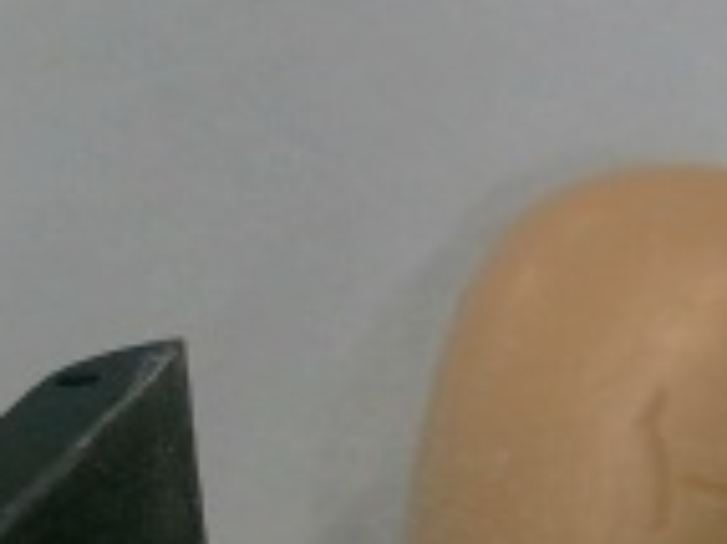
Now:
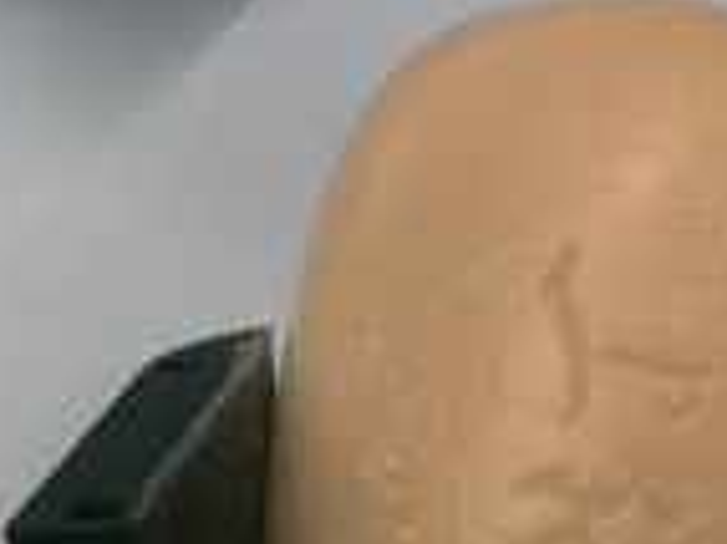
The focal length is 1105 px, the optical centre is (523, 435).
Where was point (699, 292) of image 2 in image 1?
moved
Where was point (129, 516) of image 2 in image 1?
on the gripper
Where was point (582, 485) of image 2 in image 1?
moved
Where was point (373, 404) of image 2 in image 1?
moved
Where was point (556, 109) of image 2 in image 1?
moved
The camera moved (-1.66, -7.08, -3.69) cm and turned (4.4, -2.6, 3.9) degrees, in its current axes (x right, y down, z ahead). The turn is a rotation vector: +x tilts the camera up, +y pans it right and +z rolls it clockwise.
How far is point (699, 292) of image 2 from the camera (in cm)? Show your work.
Same point in image 1: it moved, so can't triangulate
Depth ≈ 8.0 cm
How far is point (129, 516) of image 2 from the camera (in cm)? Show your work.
Same point in image 1: it moves with the camera, so can't triangulate
Depth ≈ 7.0 cm
